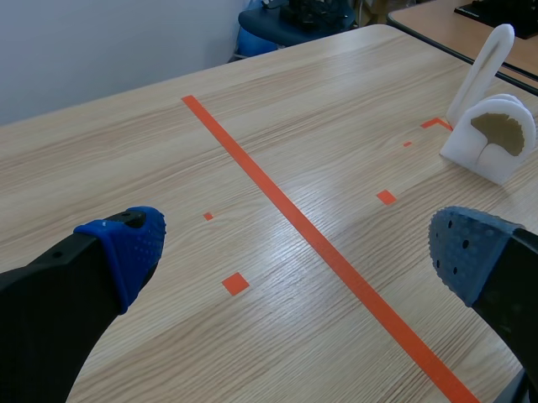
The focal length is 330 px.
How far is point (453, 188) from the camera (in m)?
0.428
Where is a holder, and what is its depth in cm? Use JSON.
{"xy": [496, 151], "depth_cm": 42.0}
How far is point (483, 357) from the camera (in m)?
0.291
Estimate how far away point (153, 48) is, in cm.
134.4
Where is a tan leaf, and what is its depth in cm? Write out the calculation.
Pixel: (498, 130)
Edge pixels: (493, 142), (506, 116)
Size in pixels = sqrt((506 - 493)**2 + (142 - 116)**2) = 29 px
Actual size ~ 3.4 cm
Depth = focal length * actual size / size in pixels = 330 * 3.4 / 29 = 38.7 cm
